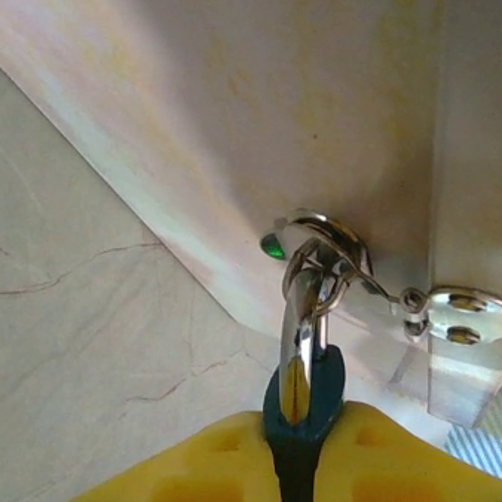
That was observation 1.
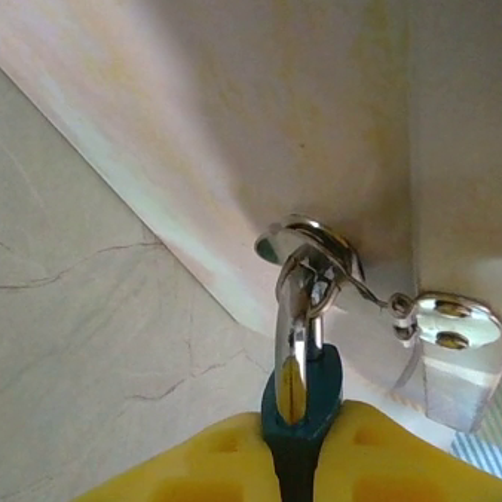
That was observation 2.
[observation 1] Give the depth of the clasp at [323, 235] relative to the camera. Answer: Roughly 8.0cm.
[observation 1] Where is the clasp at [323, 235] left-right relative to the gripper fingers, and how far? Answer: Right 0.4cm.
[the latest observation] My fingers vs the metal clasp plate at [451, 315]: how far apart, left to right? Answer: Right 2.0cm.
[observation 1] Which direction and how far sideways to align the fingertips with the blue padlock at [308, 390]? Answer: Right 0.2cm.
